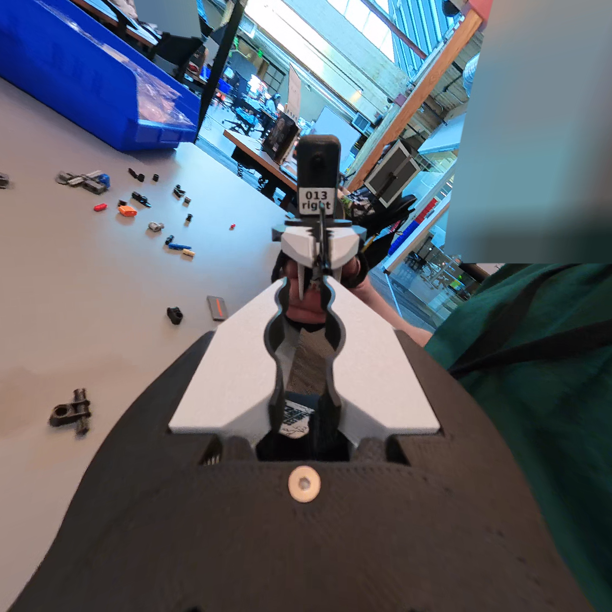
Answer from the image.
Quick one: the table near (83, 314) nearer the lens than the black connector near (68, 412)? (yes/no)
No.

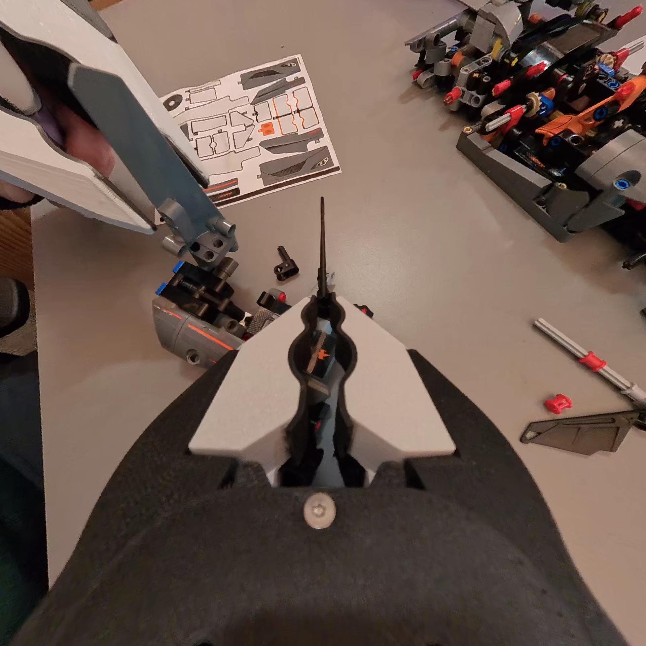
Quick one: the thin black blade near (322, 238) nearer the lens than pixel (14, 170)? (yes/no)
No.

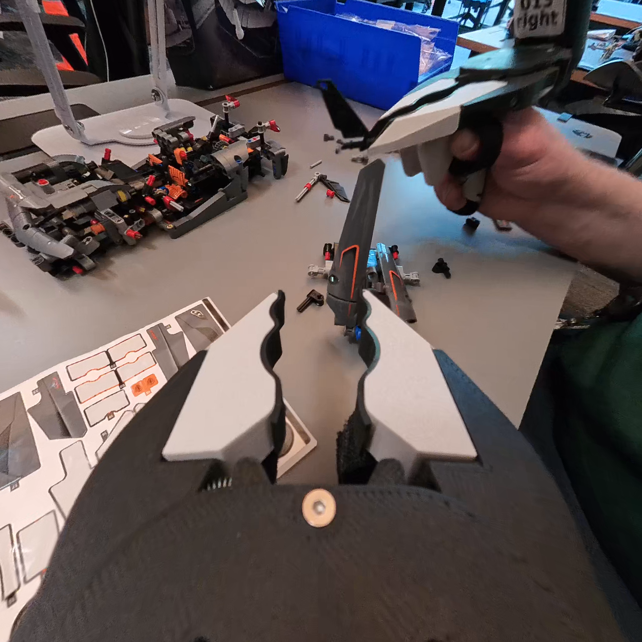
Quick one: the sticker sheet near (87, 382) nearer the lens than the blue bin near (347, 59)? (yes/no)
Yes.

